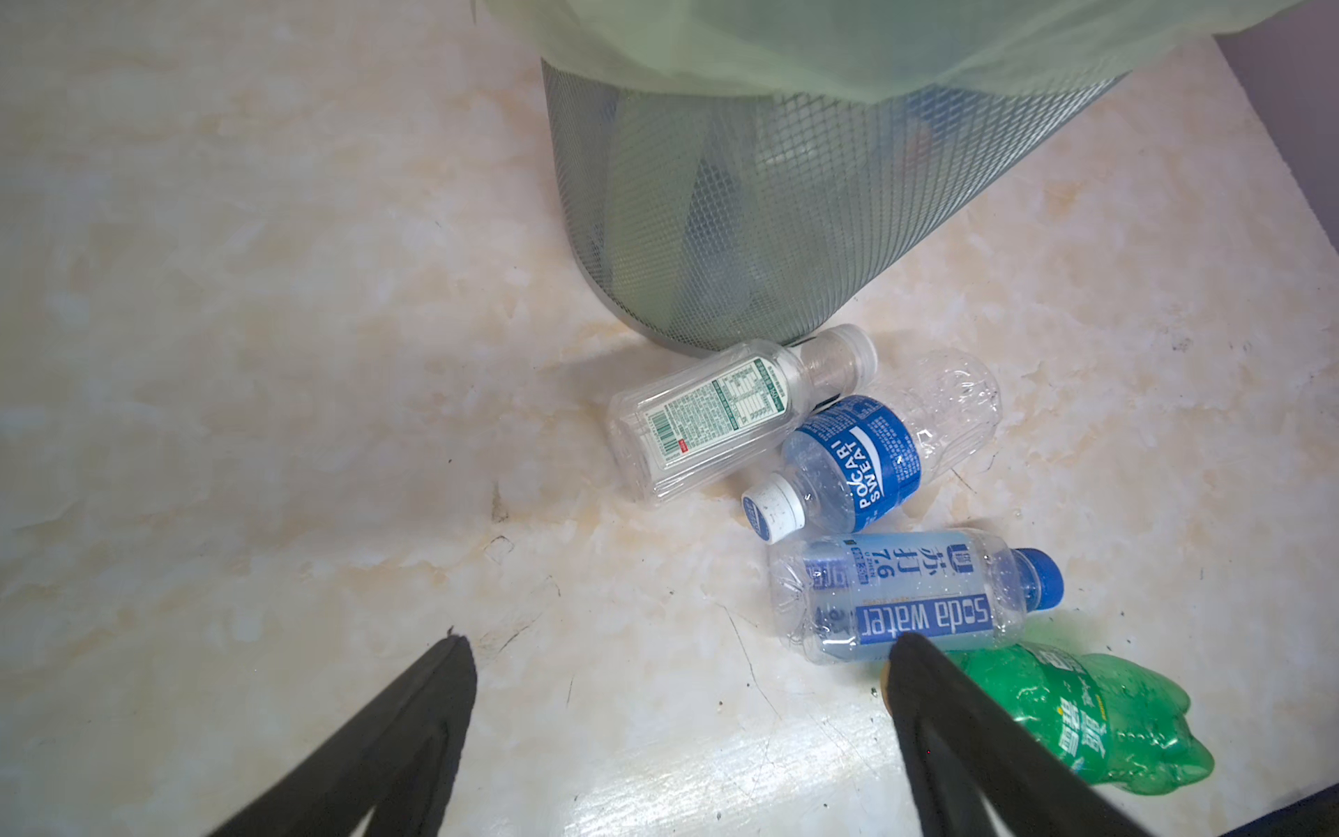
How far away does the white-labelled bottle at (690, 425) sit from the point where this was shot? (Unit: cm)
The depth is 23.1 cm.
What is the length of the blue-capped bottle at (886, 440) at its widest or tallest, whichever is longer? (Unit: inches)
Around 6.4 in, longest side.
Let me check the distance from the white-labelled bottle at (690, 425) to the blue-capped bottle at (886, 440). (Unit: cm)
I get 10.4 cm.
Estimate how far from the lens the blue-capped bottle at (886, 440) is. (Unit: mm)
The blue-capped bottle at (886, 440) sits about 244 mm away.
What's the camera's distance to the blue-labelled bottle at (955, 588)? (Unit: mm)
Roughly 236 mm.
